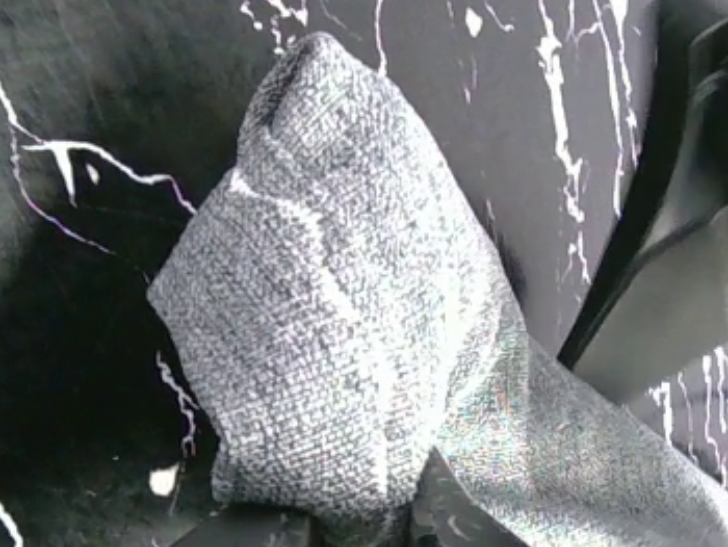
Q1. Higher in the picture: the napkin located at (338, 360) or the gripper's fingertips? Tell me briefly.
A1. In the picture, the napkin located at (338, 360) appears higher than the gripper's fingertips.

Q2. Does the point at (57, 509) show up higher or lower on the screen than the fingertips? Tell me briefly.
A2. The point at (57, 509) is lower in the picture.

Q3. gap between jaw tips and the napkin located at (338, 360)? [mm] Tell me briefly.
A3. roughly 39 mm

